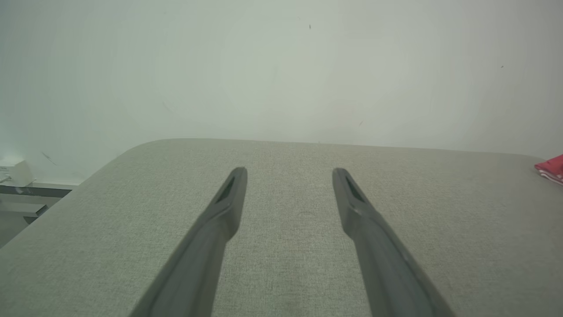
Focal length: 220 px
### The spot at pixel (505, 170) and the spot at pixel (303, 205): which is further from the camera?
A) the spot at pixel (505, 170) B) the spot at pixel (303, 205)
A

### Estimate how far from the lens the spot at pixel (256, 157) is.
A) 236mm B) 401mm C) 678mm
B

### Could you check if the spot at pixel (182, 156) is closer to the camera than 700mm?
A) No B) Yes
B

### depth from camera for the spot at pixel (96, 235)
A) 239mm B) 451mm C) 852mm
A

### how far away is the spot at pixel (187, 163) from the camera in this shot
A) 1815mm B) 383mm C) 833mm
B

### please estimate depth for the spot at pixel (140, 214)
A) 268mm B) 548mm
A

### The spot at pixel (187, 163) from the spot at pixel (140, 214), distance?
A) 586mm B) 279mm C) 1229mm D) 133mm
D

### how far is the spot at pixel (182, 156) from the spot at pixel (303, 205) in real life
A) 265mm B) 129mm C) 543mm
A

